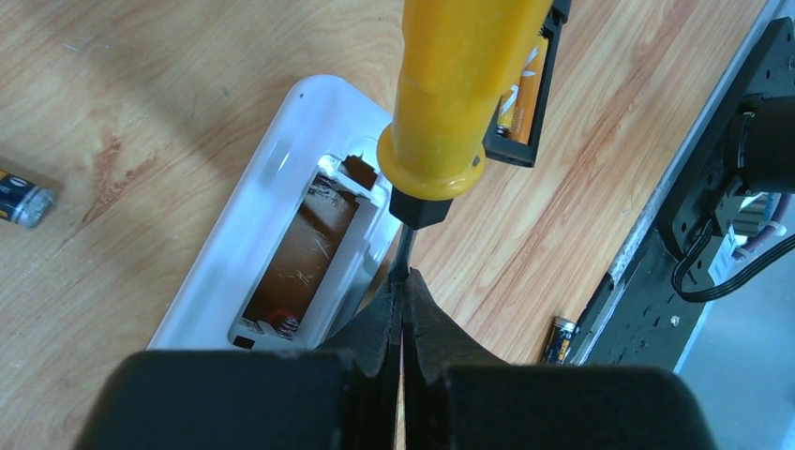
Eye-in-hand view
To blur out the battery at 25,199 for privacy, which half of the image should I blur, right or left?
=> left
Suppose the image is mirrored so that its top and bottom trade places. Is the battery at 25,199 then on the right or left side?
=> left
